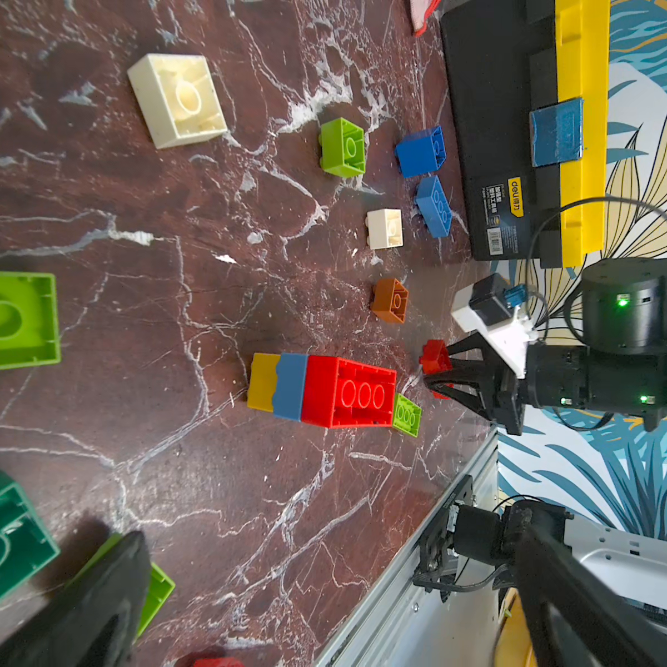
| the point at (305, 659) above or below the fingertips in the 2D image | below |
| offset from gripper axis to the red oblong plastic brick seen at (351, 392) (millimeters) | 9 right, 25 down |
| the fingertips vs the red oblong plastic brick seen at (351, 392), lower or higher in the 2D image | lower |
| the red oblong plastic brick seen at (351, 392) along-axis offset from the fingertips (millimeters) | 97 |
